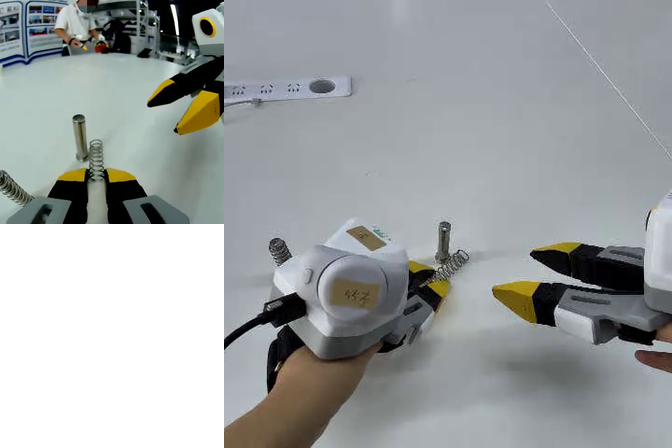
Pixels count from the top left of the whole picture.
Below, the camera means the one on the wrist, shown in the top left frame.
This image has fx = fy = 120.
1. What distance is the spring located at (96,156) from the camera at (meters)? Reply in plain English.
The depth of the spring located at (96,156) is 0.129m.
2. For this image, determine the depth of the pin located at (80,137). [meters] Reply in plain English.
Along the camera's viewing axis, the pin located at (80,137) is 0.111m out.
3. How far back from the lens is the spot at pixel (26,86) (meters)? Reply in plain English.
The depth of the spot at pixel (26,86) is 0.329m.
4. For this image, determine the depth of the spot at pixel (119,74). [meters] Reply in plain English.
Measured from the camera, the spot at pixel (119,74) is 0.472m away.
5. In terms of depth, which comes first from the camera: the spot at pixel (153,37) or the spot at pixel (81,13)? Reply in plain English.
In the depth comparison of the spot at pixel (153,37) and the spot at pixel (81,13), the closer one is the spot at pixel (81,13).
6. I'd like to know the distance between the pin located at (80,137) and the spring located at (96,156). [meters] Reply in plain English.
Measured point to point, the pin located at (80,137) and the spring located at (96,156) are 0.035m apart.
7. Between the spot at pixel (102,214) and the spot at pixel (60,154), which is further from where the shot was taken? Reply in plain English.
As for the spot at pixel (60,154) and the spot at pixel (102,214), the farther away is the spot at pixel (60,154).
